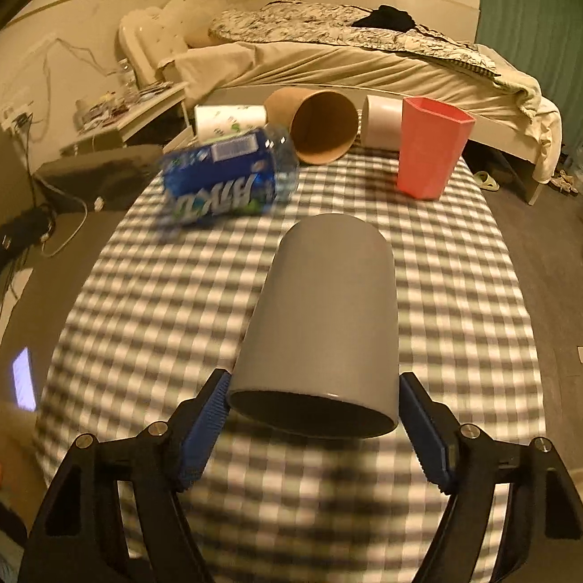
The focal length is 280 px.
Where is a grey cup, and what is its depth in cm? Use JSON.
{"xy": [328, 314], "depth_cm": 10.0}
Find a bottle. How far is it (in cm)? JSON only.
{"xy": [225, 177], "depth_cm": 19.0}
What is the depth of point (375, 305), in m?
0.110
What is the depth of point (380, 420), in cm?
10.5
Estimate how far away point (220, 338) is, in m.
0.173
